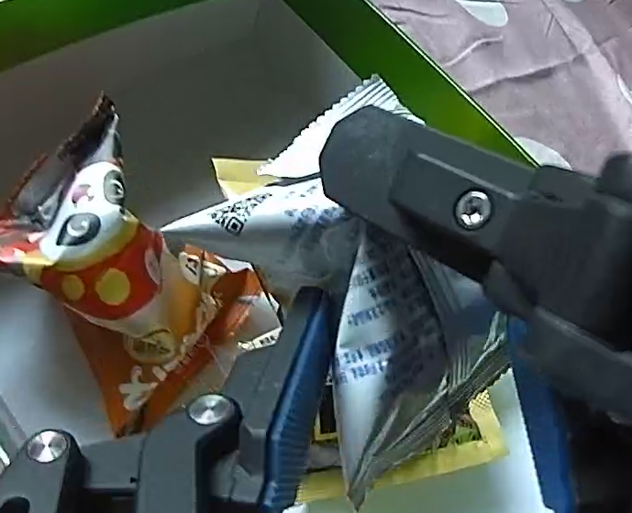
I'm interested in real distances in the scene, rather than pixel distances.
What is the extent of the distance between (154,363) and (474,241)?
5.05 inches

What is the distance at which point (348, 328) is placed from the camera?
10.4 centimetres

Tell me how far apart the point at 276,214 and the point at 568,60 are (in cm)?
40.0

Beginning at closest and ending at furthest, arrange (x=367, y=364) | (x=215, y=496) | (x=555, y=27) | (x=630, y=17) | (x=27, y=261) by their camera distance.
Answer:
(x=215, y=496) → (x=367, y=364) → (x=27, y=261) → (x=555, y=27) → (x=630, y=17)

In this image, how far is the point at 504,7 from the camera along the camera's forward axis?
420 mm

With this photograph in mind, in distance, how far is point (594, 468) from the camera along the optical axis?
6.7cm

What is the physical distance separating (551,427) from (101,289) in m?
0.125

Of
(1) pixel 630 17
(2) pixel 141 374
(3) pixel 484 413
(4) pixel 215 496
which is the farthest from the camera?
(1) pixel 630 17

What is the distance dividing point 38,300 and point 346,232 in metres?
0.139

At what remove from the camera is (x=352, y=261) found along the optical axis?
11.1cm

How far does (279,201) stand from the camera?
0.116 m

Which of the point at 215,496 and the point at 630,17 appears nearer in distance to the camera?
the point at 215,496

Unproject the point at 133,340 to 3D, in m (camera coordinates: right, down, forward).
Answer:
(-0.059, 0.028, 0.172)

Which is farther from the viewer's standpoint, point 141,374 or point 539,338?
point 141,374

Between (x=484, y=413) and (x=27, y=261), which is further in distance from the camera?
(x=484, y=413)

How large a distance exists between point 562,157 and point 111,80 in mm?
276

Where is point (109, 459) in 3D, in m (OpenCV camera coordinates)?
(-0.034, 0.033, 0.082)

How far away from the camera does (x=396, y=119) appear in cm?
8.7

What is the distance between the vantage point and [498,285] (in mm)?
63

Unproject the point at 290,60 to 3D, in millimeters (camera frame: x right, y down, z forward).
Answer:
(-15, -98, 271)

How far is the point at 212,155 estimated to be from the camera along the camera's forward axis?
0.245 metres

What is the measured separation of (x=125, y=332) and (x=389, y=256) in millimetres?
95

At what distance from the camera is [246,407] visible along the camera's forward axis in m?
0.087
